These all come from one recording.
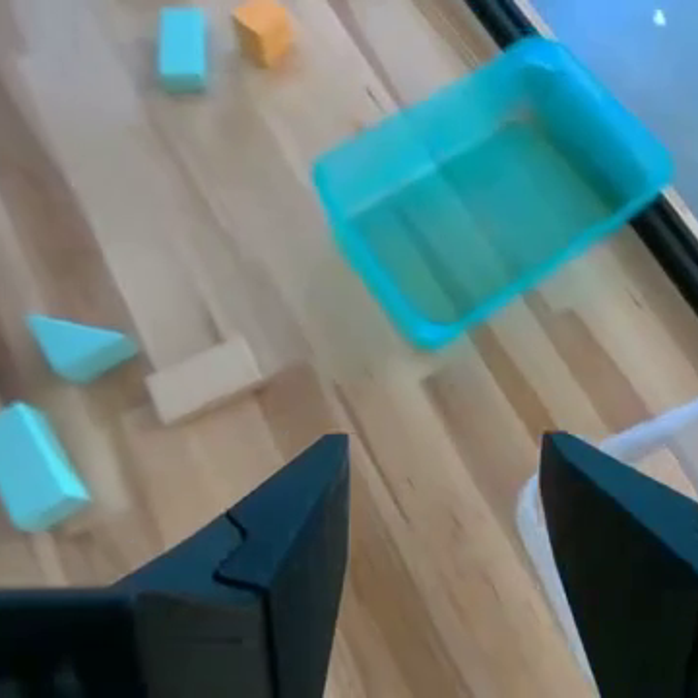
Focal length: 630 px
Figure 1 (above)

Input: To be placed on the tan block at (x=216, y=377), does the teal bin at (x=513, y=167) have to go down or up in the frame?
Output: Down
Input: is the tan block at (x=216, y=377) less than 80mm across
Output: Yes
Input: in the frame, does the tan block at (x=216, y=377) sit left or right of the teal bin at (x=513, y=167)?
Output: Left
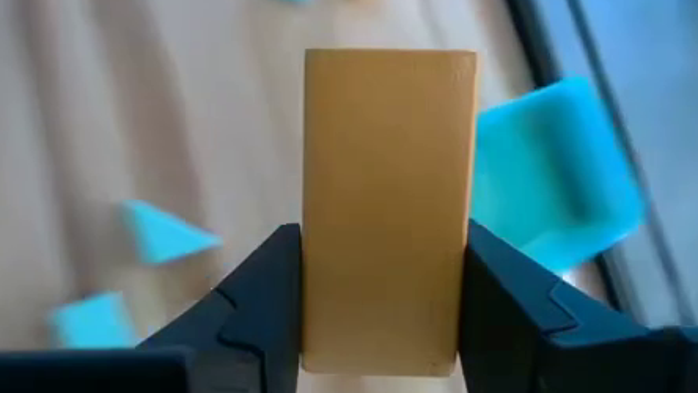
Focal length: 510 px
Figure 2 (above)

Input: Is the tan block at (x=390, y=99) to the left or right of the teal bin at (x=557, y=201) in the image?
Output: Left
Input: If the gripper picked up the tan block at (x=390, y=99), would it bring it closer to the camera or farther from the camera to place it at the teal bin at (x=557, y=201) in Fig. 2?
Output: Farther
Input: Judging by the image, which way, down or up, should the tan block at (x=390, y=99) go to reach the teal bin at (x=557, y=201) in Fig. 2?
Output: Down
